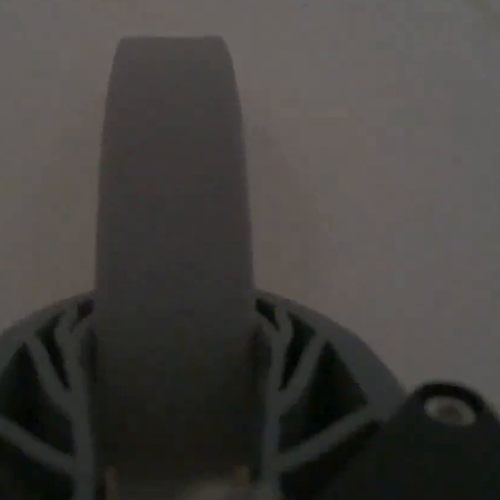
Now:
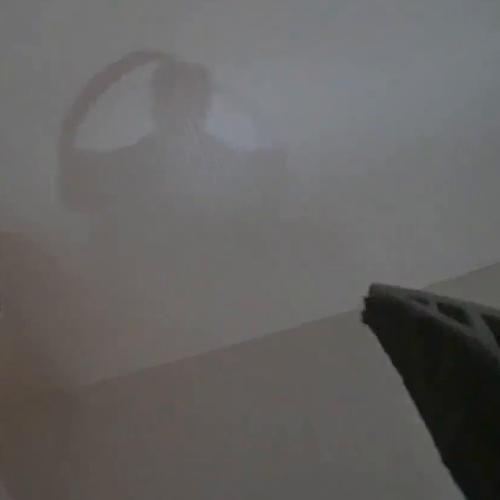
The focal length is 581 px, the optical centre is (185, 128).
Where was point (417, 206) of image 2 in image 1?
out of view
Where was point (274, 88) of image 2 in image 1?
out of view
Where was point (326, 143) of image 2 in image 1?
out of view
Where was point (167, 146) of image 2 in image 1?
out of view
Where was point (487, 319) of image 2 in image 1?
on the gripper
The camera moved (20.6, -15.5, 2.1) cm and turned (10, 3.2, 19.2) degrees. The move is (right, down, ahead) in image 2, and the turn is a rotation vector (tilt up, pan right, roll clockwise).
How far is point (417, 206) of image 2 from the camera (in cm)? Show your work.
Match in image 1: out of view, so can't triangulate
Estimated depth ≈ 44.0 cm
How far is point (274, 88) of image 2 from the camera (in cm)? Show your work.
Match in image 1: out of view, so can't triangulate
Estimated depth ≈ 37.4 cm
